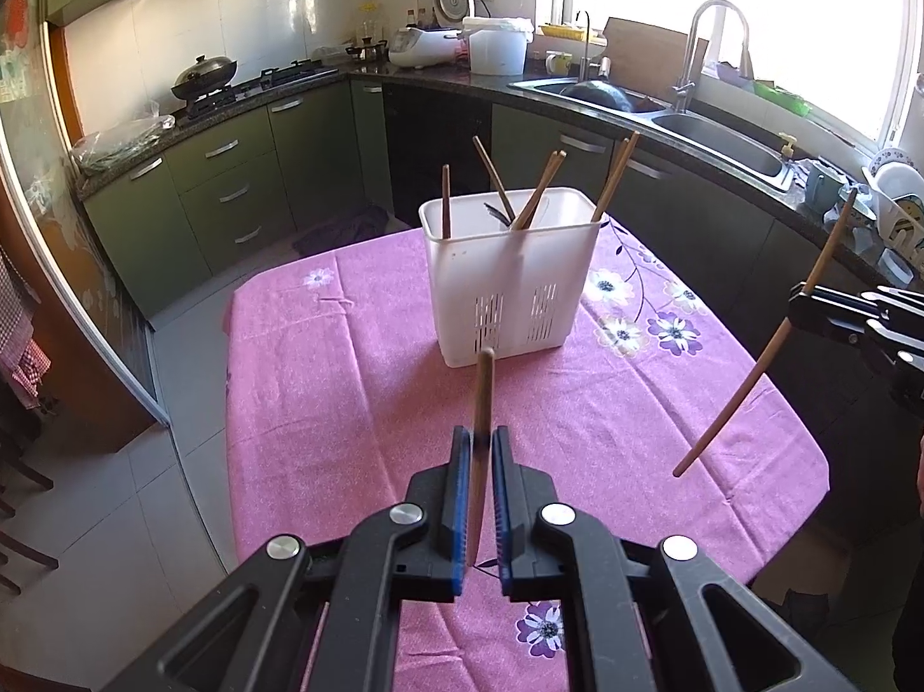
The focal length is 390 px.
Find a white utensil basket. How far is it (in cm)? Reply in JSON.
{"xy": [505, 290], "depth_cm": 32.4}
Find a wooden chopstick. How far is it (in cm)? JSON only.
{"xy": [784, 330], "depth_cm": 16.0}
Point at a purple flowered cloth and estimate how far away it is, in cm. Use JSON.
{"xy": [346, 398], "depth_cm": 36.7}
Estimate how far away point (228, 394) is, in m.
0.36
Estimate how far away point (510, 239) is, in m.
0.28
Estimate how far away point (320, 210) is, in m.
1.75
